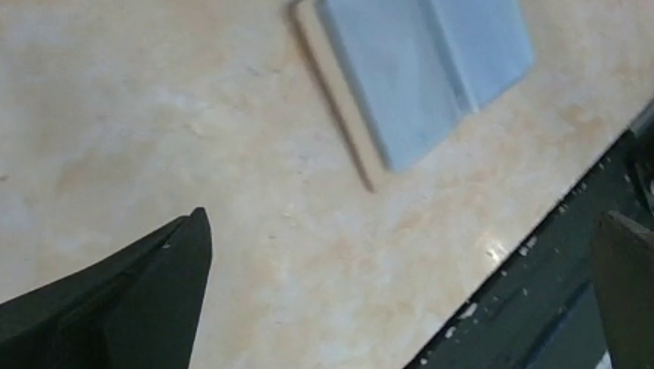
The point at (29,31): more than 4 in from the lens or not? yes
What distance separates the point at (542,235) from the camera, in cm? Estimated at 41.8 cm.
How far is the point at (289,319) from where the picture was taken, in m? It's about 0.317 m away.
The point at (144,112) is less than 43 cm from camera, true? yes
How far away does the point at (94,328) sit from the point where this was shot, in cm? The depth is 9.8 cm.
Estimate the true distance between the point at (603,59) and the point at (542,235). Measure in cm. About 14.2 cm, straight-line.
